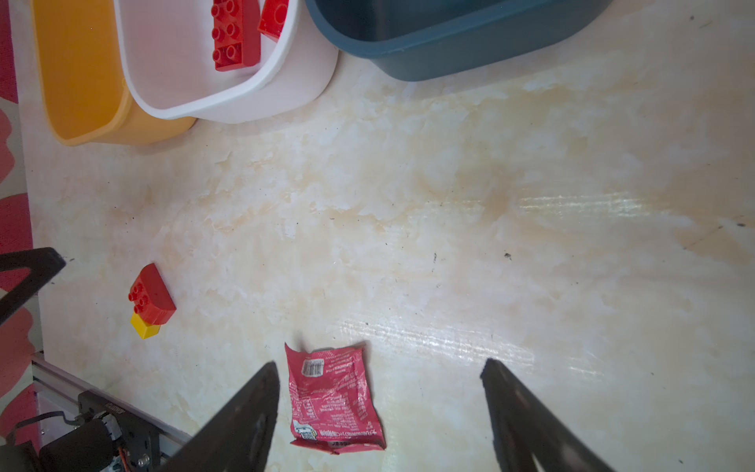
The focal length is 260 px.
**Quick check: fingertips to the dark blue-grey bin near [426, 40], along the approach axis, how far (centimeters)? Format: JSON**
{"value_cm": 7.0}

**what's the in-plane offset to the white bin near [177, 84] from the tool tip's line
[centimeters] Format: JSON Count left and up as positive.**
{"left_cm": 16.8, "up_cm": 8.7}

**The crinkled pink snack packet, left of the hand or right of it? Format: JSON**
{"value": "left"}

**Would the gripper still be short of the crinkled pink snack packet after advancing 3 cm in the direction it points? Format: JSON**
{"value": true}

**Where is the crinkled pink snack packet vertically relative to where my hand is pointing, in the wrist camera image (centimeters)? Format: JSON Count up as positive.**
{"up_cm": -13.1}

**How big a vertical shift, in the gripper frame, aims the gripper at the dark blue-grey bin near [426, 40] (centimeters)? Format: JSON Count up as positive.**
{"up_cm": 10.3}

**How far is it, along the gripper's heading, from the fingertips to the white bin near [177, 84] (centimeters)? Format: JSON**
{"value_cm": 18.8}

